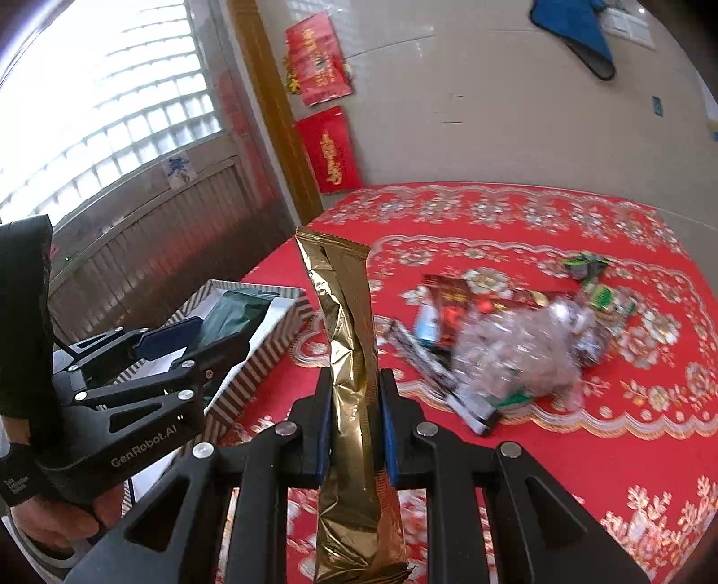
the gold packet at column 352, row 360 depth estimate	10.6 cm
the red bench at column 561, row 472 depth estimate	13.0 cm
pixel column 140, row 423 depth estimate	7.0 cm
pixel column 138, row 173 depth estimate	41.2 cm
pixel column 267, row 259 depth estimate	51.7 cm
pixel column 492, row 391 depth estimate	16.2 cm
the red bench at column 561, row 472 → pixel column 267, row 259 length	54.5 cm
